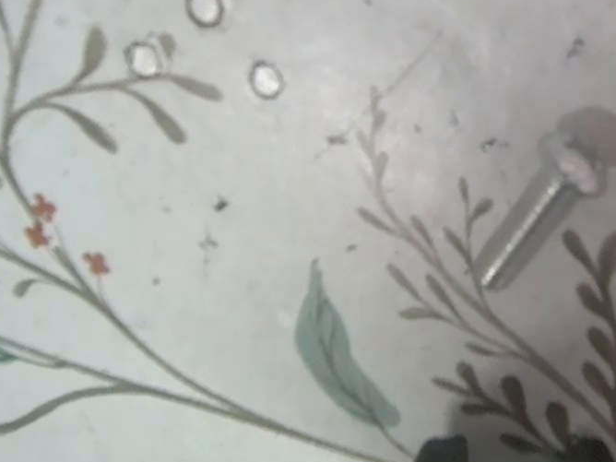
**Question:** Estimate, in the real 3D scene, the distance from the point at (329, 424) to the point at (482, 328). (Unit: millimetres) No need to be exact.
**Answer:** ~33 millimeters

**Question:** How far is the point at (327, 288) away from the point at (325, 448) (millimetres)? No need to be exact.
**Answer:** ~29 millimeters

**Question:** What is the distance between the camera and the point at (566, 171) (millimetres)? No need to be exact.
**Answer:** ~77 millimeters

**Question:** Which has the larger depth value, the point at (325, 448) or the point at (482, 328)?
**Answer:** the point at (325, 448)

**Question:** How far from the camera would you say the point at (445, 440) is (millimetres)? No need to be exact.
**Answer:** ~97 millimeters

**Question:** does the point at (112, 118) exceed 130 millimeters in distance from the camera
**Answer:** no

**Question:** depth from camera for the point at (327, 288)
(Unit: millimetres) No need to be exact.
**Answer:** ~101 millimeters

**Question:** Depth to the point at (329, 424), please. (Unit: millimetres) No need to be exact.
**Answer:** ~113 millimeters

